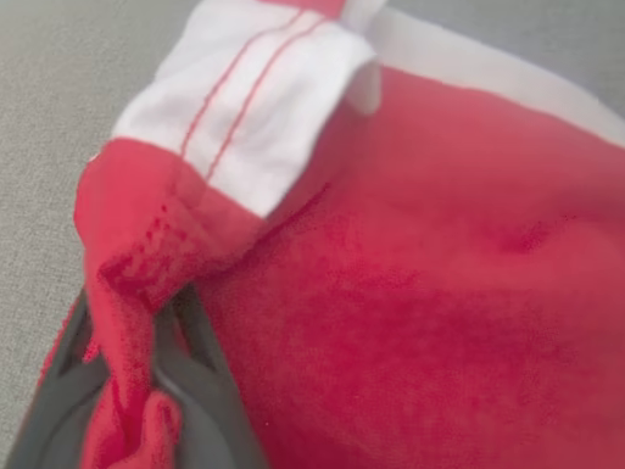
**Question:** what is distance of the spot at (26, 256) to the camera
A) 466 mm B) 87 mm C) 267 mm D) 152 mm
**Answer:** C

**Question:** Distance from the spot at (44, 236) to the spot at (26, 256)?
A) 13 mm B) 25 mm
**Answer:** A

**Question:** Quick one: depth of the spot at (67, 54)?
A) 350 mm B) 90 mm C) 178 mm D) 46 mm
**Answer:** A

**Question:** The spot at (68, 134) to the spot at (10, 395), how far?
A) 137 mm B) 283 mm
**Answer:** A

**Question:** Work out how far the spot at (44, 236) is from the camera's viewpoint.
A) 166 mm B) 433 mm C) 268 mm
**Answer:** C

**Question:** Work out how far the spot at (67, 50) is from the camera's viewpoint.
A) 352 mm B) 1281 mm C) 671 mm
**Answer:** A

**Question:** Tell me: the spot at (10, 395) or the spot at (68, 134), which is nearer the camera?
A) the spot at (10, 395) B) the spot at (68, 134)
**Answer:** A

